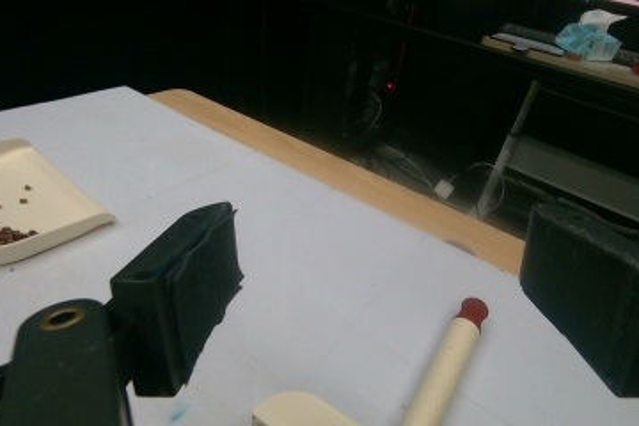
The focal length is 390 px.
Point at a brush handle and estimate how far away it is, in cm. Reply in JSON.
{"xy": [428, 405], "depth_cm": 23.2}
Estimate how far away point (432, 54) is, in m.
1.793
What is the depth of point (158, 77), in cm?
111.6
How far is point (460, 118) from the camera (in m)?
1.767
